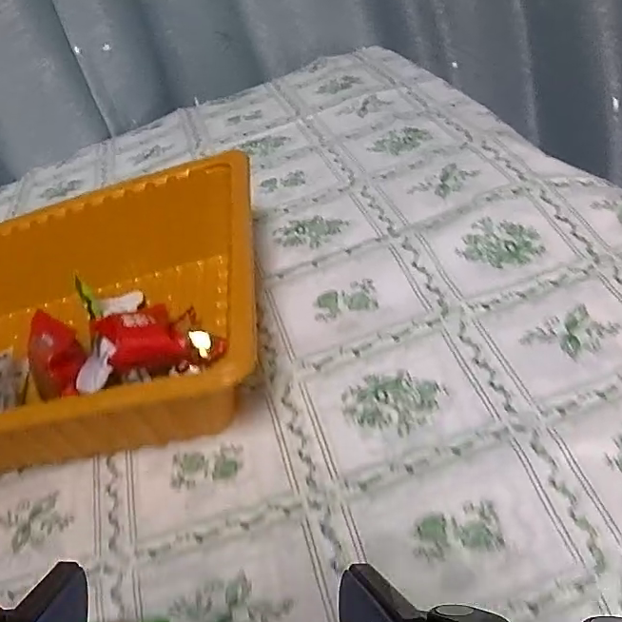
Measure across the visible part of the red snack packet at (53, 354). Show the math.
Real size ≈ 3.3 cm
Edges: (28, 354), (86, 354)
Size in the image = 86 − 28 = 58 px
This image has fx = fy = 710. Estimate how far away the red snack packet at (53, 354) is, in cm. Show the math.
Depth = focal length × real size / size in the image = 710 × 3.3 / 58 = 40.4 cm
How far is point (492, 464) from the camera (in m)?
0.298
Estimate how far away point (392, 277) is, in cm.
41.0
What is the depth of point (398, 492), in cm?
30.6
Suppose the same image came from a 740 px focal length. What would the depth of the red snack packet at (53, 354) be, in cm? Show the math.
Depth = focal length × real size / size in the image = 740 × 3.3 / 58 = 42.1 cm
